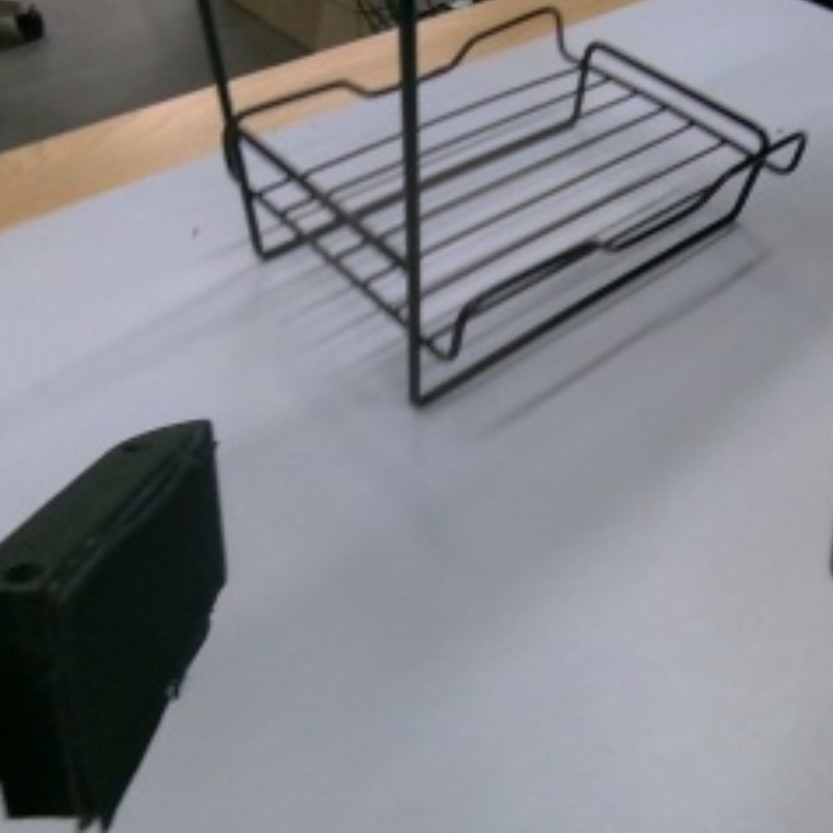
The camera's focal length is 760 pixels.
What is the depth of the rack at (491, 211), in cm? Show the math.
Actual size ≈ 23.4 cm
Edge pixels: (243, 198), (740, 206)
Size in the image = √((740 − 243)² + (206 − 198)²) = 497 px
Depth = focal length × actual size / size in the image = 760 × 23.4 / 497 = 35.8 cm
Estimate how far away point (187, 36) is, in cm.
176.3
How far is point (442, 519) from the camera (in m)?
0.24
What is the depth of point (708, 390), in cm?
28.7
